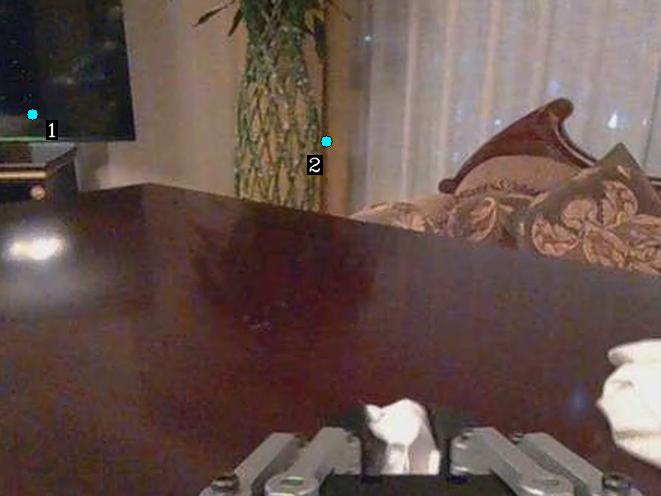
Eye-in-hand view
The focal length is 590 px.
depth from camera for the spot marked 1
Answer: roughly 217 centimeters
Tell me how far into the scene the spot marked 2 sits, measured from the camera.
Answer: roughly 277 centimeters
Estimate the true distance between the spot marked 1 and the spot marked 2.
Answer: roughly 120 centimeters
